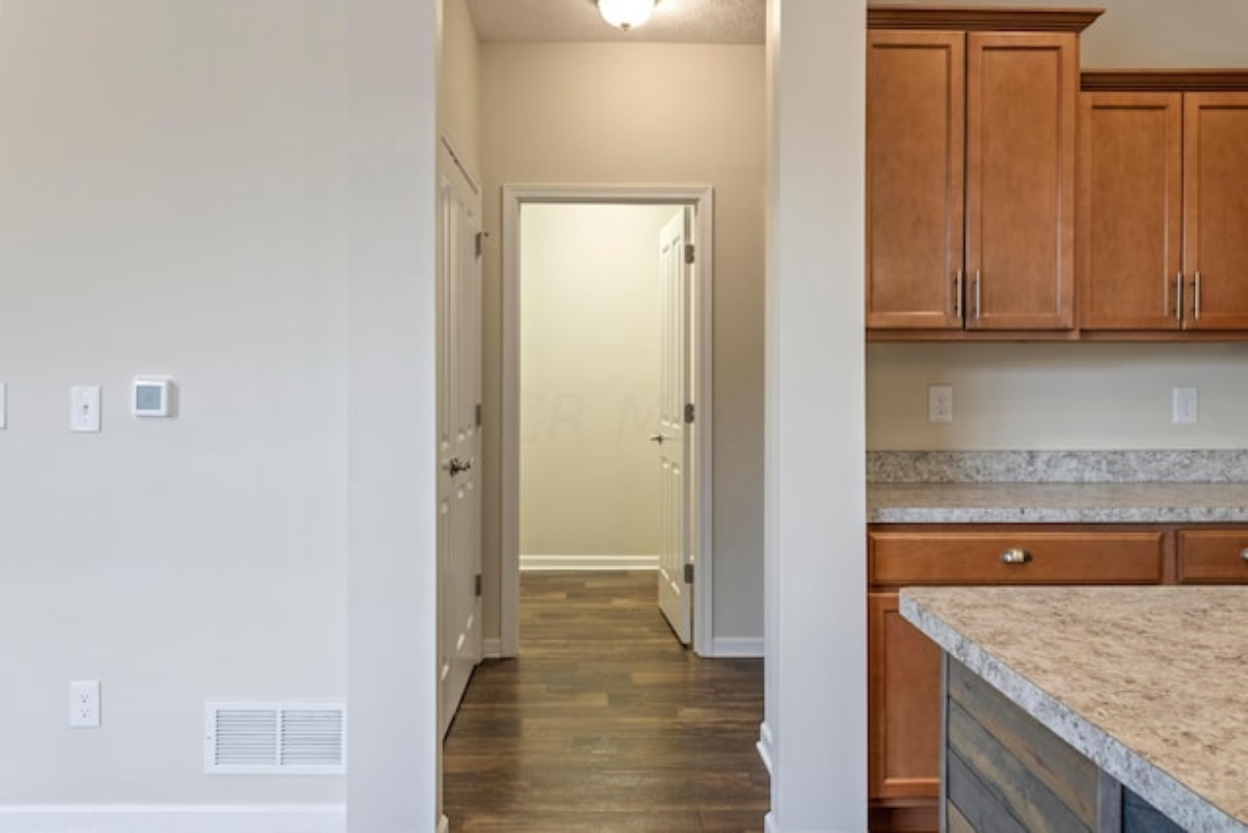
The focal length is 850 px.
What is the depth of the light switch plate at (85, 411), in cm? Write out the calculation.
Edges: (85, 385), (85, 432)
Real size ≈ 12.4 cm
Size in the image = 432 - 385 = 47 px
Depth = focal length * real size / size in the image = 850 * 12.4 / 47 = 224.3 cm
